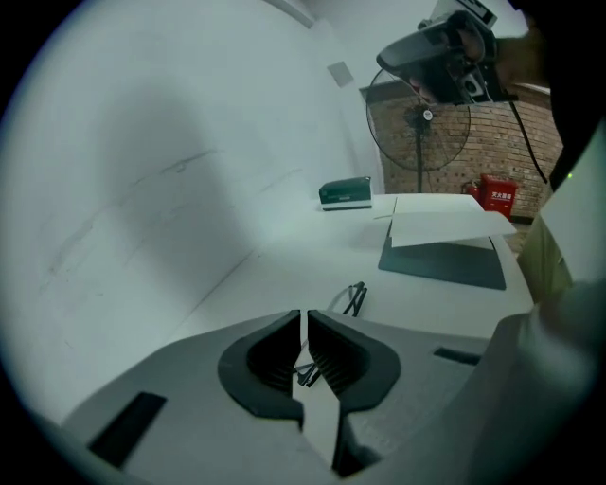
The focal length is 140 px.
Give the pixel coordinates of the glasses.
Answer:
[355, 298]

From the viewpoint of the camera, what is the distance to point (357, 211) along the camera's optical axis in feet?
1.302

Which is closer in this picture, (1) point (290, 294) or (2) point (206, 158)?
(1) point (290, 294)

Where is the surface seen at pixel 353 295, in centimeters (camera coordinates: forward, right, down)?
(20.2, 7.5, 8.3)

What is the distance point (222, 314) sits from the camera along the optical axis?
0.240 meters

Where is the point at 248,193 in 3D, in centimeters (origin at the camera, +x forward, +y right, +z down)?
(37.7, -15.7, -13.3)

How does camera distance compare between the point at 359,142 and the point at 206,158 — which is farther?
the point at 359,142

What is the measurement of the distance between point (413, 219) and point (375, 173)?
4.021ft

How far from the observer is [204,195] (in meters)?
0.282

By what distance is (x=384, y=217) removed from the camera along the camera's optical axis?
1.074ft

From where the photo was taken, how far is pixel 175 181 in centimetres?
22.5

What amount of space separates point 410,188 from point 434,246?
1.527m

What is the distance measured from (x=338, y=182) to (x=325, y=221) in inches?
5.45

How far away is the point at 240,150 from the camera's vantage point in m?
0.338

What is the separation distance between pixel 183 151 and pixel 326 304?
0.417 meters

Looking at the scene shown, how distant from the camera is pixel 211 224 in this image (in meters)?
0.303

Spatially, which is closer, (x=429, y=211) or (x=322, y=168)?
(x=429, y=211)

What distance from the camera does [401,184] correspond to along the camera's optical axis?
130.6 cm
